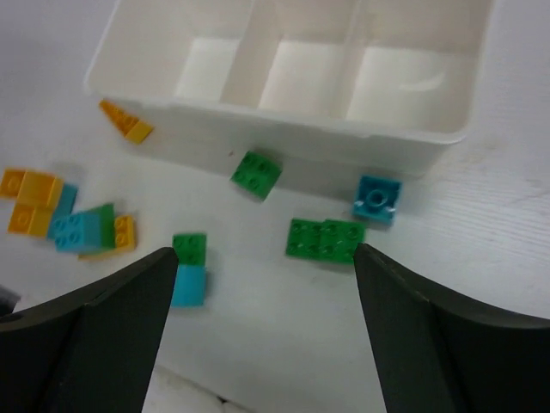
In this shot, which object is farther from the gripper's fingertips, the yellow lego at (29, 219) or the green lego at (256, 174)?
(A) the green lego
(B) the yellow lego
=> B
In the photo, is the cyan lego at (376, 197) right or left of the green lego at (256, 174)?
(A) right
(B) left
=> A
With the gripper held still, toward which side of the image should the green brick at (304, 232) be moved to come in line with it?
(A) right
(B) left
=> B
